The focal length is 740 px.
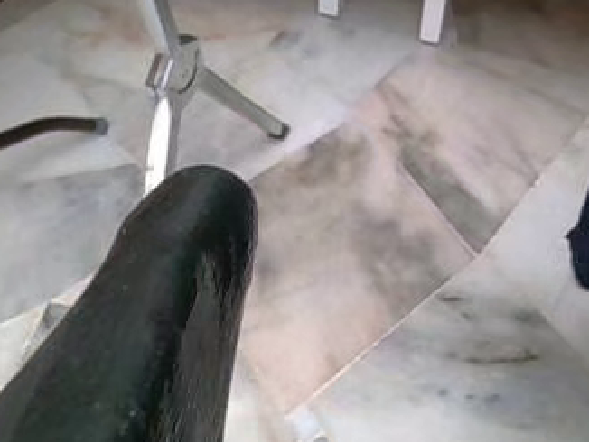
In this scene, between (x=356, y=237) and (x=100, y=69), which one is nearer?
(x=356, y=237)

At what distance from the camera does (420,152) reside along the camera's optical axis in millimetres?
1070

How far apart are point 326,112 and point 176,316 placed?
1.072 metres

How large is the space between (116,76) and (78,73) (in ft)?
0.195

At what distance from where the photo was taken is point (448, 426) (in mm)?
817

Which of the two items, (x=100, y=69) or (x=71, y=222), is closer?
(x=71, y=222)

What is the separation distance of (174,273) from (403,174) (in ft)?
3.244

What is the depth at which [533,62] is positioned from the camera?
1.194m

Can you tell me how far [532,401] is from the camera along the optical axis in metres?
0.832

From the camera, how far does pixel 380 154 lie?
1069mm

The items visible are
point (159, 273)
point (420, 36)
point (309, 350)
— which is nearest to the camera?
point (159, 273)

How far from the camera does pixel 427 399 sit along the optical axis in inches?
32.95

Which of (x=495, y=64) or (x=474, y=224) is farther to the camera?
(x=495, y=64)

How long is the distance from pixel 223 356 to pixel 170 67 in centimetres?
70.0

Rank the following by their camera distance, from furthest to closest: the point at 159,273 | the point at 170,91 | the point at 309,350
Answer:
the point at 309,350, the point at 170,91, the point at 159,273

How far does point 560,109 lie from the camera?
1.123 m

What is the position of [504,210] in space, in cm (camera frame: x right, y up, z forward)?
(29.3, 1.5, 99.9)

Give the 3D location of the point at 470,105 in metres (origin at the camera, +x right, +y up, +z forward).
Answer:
(0.278, 0.183, 1.132)

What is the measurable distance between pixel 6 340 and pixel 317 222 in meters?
0.397

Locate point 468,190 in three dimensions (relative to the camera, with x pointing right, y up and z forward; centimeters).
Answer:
(24.8, 4.3, 102.4)

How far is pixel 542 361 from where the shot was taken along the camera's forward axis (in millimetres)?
861

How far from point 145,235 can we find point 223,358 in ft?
0.058

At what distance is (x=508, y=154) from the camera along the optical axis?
3.491ft
